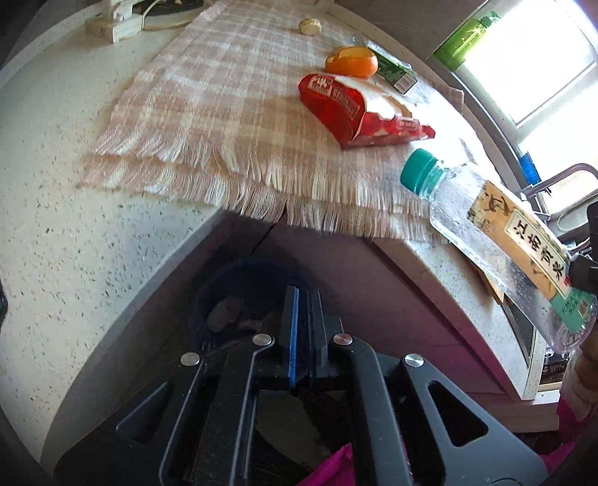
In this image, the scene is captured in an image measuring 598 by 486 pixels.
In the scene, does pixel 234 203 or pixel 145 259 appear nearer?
pixel 145 259

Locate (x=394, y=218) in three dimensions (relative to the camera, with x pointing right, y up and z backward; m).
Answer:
(0.087, 0.017, -0.202)

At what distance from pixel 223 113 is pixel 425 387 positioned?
0.207 meters

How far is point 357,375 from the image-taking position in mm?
60

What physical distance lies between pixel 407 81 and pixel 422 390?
425 millimetres

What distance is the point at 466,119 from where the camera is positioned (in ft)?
1.542

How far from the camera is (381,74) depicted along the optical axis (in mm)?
312

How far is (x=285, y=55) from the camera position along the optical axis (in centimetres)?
22.8

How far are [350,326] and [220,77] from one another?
0.525m

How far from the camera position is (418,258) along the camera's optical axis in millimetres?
204

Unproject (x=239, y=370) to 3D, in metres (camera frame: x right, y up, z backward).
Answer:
(-0.019, -0.041, -0.060)

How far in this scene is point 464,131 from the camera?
0.382 metres

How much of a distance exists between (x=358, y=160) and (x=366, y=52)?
0.155 m

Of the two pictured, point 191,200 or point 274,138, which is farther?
point 274,138

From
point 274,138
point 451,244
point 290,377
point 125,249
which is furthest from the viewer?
point 451,244

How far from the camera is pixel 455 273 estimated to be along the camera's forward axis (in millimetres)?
224

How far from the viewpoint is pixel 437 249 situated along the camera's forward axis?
22.0cm

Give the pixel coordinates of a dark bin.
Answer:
(239, 299)
